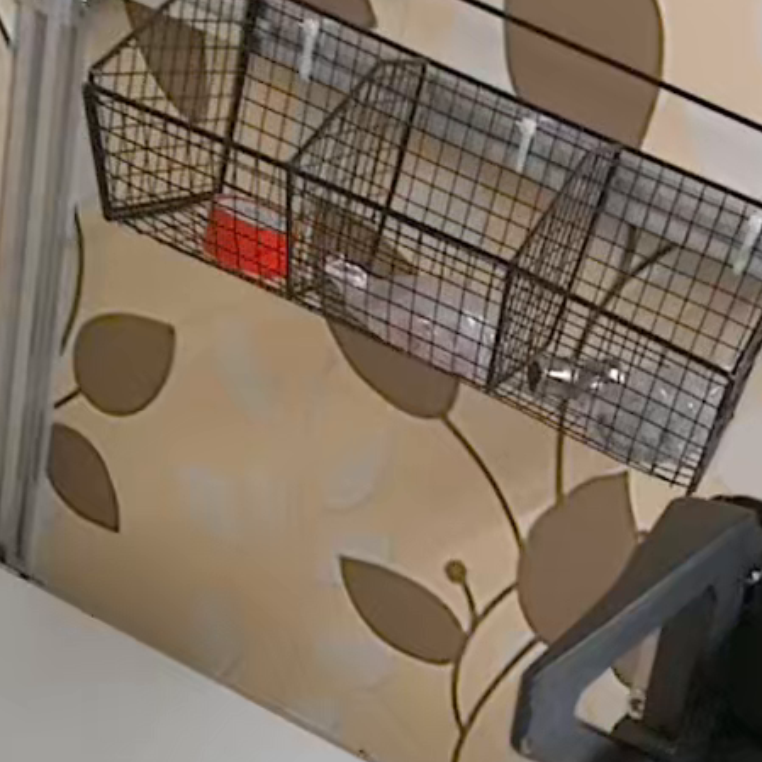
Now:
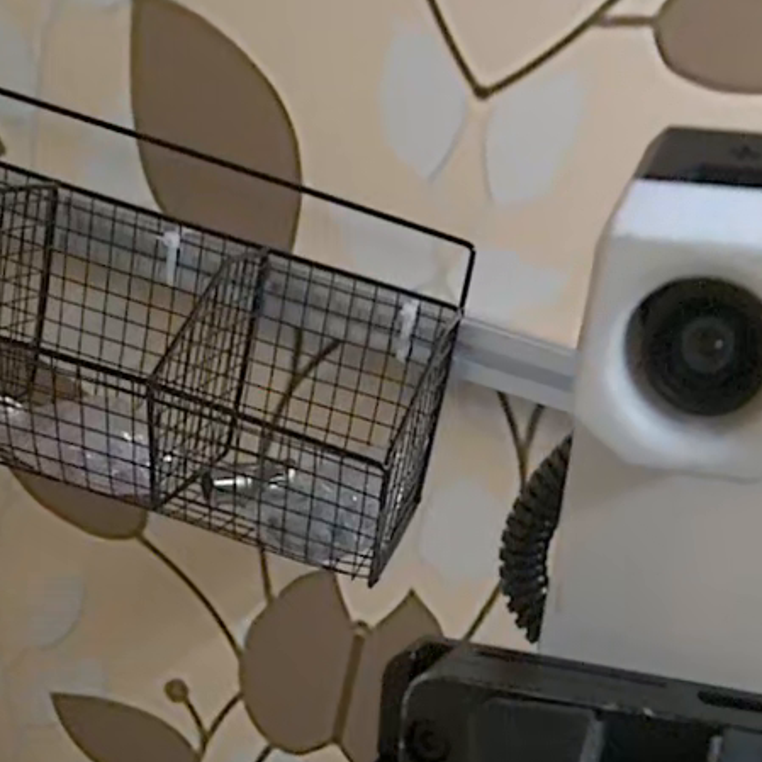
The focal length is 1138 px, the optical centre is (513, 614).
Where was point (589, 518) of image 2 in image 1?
moved
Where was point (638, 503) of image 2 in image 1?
moved
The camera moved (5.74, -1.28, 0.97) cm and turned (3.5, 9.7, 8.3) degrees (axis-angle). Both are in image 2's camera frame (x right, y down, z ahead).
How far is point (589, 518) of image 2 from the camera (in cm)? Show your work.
Match in image 1: it moved, so can't triangulate
Depth by eye: about 17.9 cm
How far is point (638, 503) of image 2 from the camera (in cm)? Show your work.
Match in image 1: it moved, so can't triangulate
Depth by eye: about 17.5 cm
